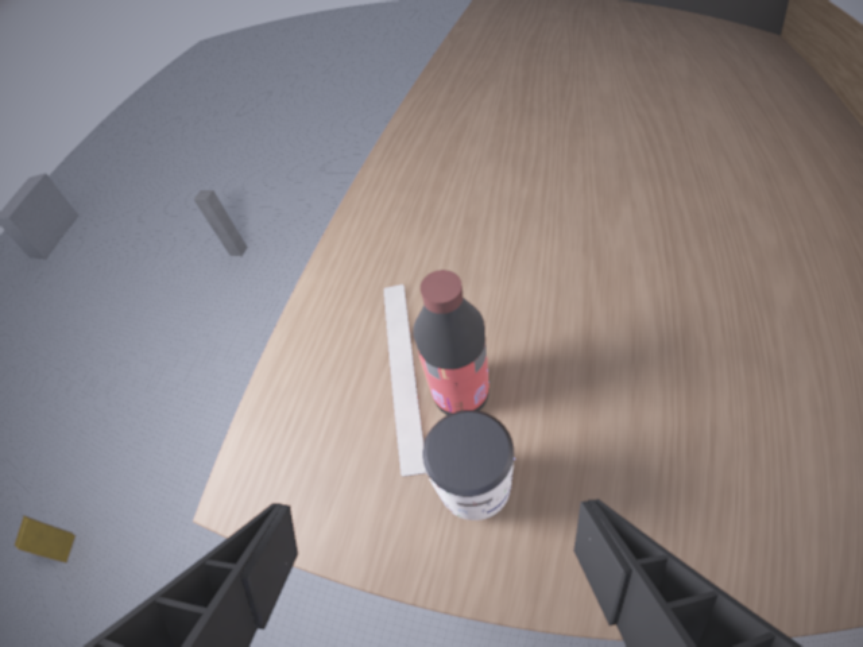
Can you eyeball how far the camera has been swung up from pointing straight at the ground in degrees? 35°.
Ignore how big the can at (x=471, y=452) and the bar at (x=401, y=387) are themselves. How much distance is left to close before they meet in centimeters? 1.7 cm.
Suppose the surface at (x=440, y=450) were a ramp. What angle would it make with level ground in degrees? 0°.
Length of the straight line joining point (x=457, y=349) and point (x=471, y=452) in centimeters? 7.9 cm.
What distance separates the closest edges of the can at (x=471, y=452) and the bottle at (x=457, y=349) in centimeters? 4.1 cm.
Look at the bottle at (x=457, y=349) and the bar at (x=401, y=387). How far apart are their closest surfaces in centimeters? 1.7 cm.
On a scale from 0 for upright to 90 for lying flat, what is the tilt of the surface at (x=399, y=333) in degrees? 90°.
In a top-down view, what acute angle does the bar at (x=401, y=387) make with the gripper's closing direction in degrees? 83°.
